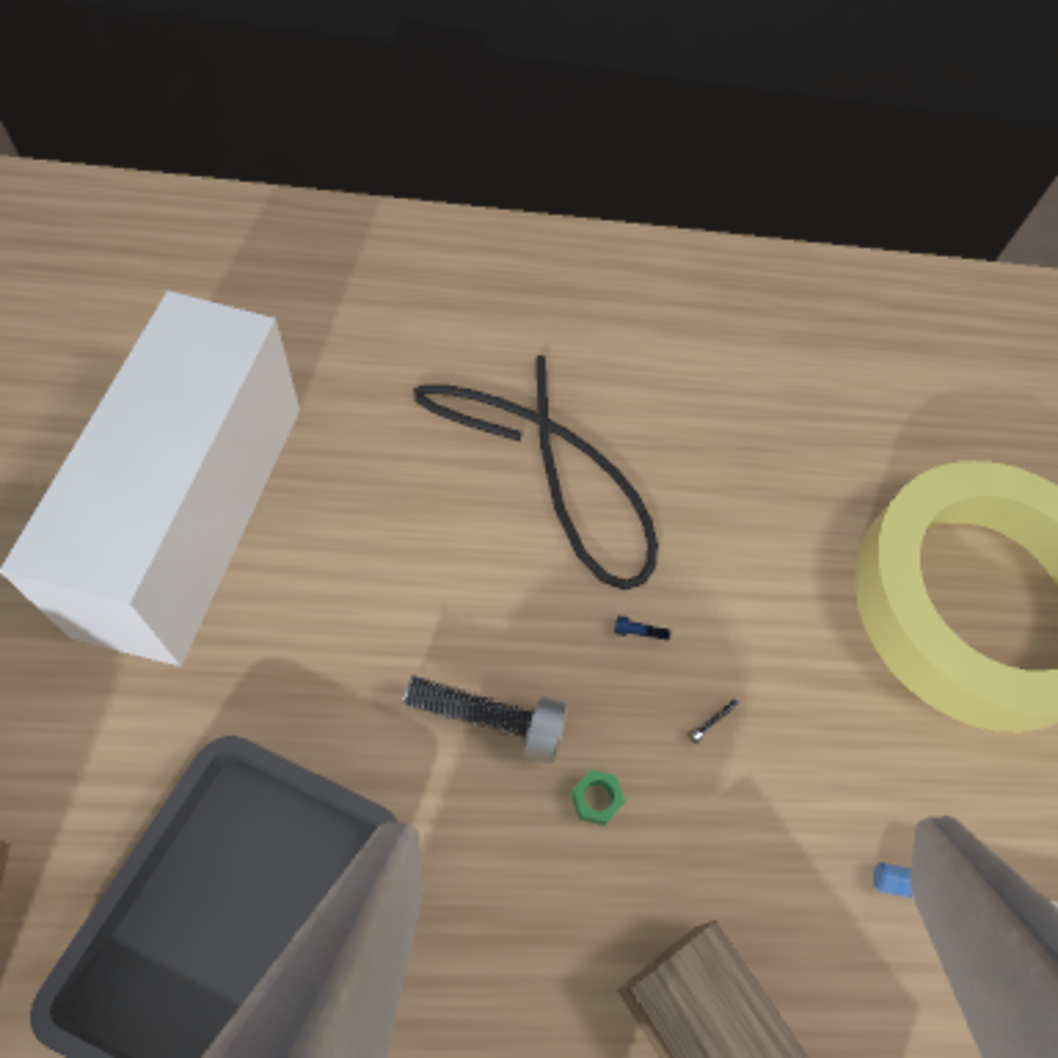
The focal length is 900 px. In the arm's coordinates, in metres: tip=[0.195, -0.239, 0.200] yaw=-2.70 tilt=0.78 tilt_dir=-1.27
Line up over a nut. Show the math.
Nut: at (604, 783)
Going straight down, the gripper lands at: (549, 939)
Offset right in the image ≈ 0.018 m
Offset up in the image ≈ 0.050 m
Image right, in the arm's axes = (cos(yaw), sin(yaw)) = (cos(-2.70), sin(-2.70)) = (-0.904, -0.427)
Image up, in the arm's axes = (-sin(yaw), cos(yaw)) = (0.427, -0.904)
Move = offset right * image right + offset up * image up = 0.018 * (-0.904, -0.427) + 0.050 * (0.427, -0.904) = (0.005, -0.053) m
New position = tip + move = (0.195, -0.239) + (0.005, -0.053) = (0.200, -0.292) m
Distance to move = sqrt(0.005^2 + (-0.053)^2) = 0.053 m
Lined up already (within 0.02 m)? 0.053 >= 0.02, so no
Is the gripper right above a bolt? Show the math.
Bolt: at (494, 717)
Going straight down, the gripper lands at: (549, 939)
Offset right in the image ≈ -0.021 m
Offset up in the image ≈ 0.070 m
Image right, in the arm's axes = (cos(yaw), sin(yaw)) = (cos(-2.70), sin(-2.70)) = (-0.904, -0.427)
Image up, in the arm's axes = (-sin(yaw), cos(yaw)) = (0.427, -0.904)
Move = offset right * image right + offset up * image up = -0.021 * (-0.904, -0.427) + 0.070 * (0.427, -0.904) = (0.049, -0.054) m
New position = tip + move = (0.195, -0.239) + (0.049, -0.054) = (0.244, -0.293) m
Distance to move = sqrt(0.049^2 + (-0.054)^2) = 0.073 m
Lined up (within 0.02 m)? 0.073 >= 0.02, so no
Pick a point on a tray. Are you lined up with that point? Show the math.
Tray: at (202, 905)
Going straight down, the gripper lands at: (549, 939)
Offset right in the image ≈ -0.110 m
Offset up in the image ≈ 0.010 m
Image right, in the arm's axes = (cos(yaw), sin(yaw)) = (cos(-2.70), sin(-2.70)) = (-0.904, -0.427)
Image up, in the arm's axes = (-sin(yaw), cos(yaw)) = (0.427, -0.904)
Move = offset right * image right + offset up * image up = -0.110 * (-0.904, -0.427) + 0.010 * (0.427, -0.904) = (0.104, 0.038) m
New position = tip + move = (0.195, -0.239) + (0.104, 0.038) = (0.299, -0.201) m
Distance to move = sqrt(0.104^2 + 0.038^2) = 0.111 m
Lined up (within 0.02 m)? 0.111 >= 0.02, so no
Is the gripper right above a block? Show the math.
Block: at (161, 483)
Going straight down, the gripper lands at: (549, 939)
Offset right in the image ≈ -0.133 m
Offset up in the image ≈ 0.131 m
Image right, in the arm's axes = (cos(yaw), sin(yaw)) = (cos(-2.70), sin(-2.70)) = (-0.904, -0.427)
Image up, in the arm's axes = (-sin(yaw), cos(yaw)) = (0.427, -0.904)
Move = offset right * image right + offset up * image up = -0.133 * (-0.904, -0.427) + 0.131 * (0.427, -0.904) = (0.176, -0.062) m
New position = tip + move = (0.195, -0.239) + (0.176, -0.062) = (0.371, -0.301) m
Distance to move = sqrt(0.176^2 + (-0.062)^2) = 0.187 m
Lined up (within 0.02 m)? 0.187 >= 0.02, so no
